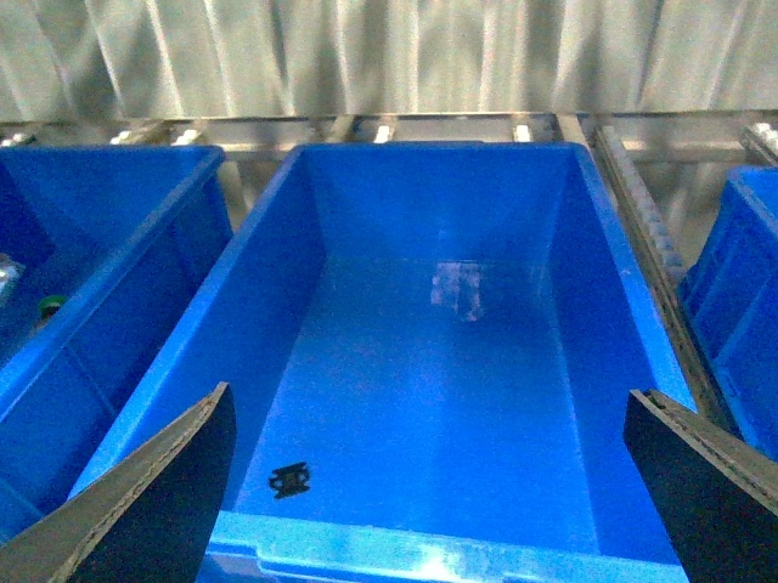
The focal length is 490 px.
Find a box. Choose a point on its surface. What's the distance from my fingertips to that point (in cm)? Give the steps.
Where the fingertips would meet: at (427, 406), depth: about 10.0 cm
Box: at (438, 366), depth: about 56.0 cm
Forward = object depth - fingertip depth = 56.0 - 10.0 = 46.0 cm
Right of the fingertips: about 4.9 cm
Down from the fingertips: about 5.7 cm
Straight-line distance = sqrt(forward^2 + right^2 + down^2) = sqrt(46.0^2 + 4.9^2 + 5.7^2) = 46.6 cm
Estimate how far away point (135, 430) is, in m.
0.30
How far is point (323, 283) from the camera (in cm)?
69.3
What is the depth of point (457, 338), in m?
0.59
